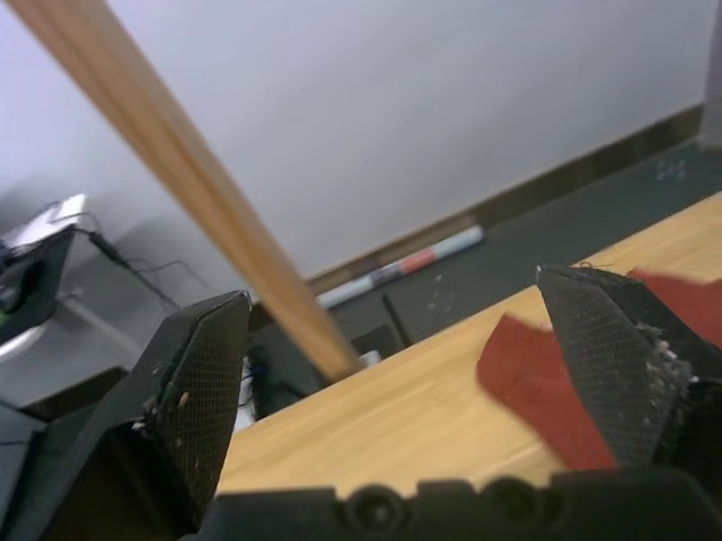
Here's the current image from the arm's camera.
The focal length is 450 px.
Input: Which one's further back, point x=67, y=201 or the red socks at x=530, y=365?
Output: point x=67, y=201
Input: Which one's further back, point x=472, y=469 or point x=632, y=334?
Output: point x=472, y=469
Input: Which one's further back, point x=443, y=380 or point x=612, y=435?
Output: point x=443, y=380
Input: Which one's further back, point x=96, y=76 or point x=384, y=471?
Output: point x=384, y=471
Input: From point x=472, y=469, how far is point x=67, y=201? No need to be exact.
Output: around 962 mm
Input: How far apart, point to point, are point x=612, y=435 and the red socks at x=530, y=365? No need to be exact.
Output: around 209 mm
